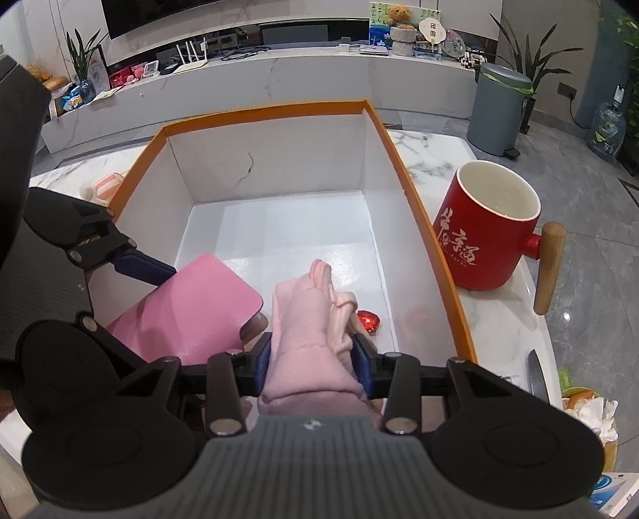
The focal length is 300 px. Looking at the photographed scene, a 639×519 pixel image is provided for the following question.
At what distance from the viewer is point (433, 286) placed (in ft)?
0.53

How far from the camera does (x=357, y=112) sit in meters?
0.26

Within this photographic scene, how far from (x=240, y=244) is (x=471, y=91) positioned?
1.56 m

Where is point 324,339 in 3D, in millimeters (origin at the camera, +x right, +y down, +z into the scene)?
(3, 26, 113)

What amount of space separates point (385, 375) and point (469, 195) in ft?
0.56

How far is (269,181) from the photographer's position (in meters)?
0.32

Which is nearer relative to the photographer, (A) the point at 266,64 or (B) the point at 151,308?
(B) the point at 151,308

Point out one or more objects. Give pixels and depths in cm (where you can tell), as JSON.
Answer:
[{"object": "red mug", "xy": [491, 231], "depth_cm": 20.5}, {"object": "orange-rimmed white box", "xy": [419, 207]}, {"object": "pink plush toy", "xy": [312, 319], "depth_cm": 11.8}, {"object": "marble table", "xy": [431, 159], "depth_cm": 38.8}]

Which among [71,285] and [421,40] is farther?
[421,40]

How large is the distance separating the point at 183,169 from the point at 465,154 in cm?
40.0

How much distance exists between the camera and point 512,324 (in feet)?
0.79

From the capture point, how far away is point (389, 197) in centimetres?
23.0

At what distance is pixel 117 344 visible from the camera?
0.367 feet

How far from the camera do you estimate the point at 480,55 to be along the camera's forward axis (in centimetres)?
111.8

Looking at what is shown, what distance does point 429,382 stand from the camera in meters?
0.09

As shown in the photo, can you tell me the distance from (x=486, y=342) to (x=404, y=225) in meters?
0.13

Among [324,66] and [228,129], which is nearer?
[228,129]

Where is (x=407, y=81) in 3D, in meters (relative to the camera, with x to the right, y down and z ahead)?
(0.461, -0.963, 1.251)
